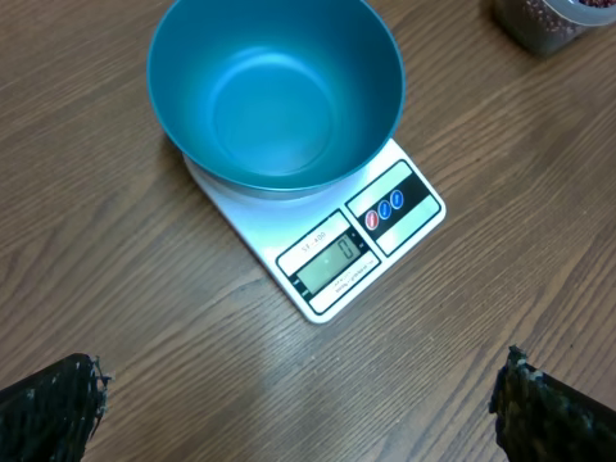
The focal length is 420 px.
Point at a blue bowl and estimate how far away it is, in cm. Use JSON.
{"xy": [276, 75], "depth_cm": 33.5}
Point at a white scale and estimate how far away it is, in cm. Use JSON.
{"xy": [327, 238], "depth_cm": 32.7}
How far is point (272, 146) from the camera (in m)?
0.32
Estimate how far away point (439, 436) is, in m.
0.32
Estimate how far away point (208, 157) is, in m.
0.30
